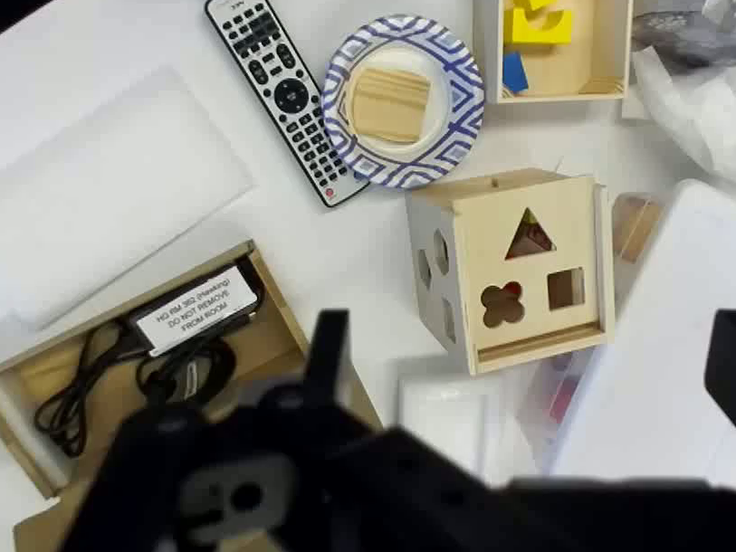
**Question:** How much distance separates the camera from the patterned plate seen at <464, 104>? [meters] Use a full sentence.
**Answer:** The range from the camera to the patterned plate seen at <464, 104> is 0.611 meters.

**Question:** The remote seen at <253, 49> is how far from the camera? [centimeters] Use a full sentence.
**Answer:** From the lens, the remote seen at <253, 49> is about 56.7 centimeters away.

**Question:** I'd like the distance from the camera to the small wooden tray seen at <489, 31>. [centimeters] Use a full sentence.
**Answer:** In camera coordinates, the small wooden tray seen at <489, 31> has a depth of 58.7 centimeters.

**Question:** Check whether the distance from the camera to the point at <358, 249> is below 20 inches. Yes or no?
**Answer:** no

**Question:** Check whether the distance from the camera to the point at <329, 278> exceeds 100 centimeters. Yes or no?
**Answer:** no

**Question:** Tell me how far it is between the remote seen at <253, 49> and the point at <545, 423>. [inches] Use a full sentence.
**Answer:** From the remote seen at <253, 49> to the point at <545, 423> it is 18.2 inches.

